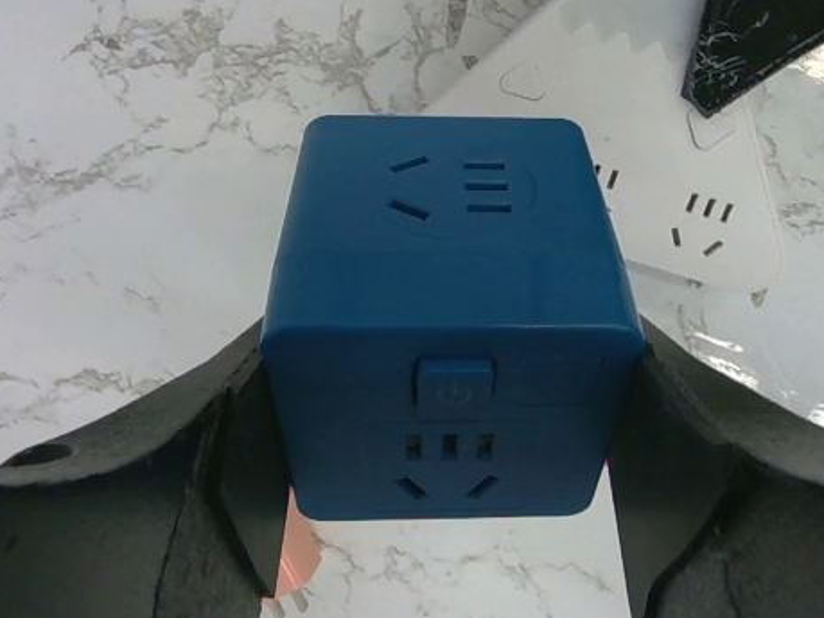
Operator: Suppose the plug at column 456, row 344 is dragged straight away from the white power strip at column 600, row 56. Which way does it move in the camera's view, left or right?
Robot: left
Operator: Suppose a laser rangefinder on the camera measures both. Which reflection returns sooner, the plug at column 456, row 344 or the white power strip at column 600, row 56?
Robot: the plug
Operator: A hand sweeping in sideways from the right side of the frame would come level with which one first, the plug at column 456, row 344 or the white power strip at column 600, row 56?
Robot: the white power strip
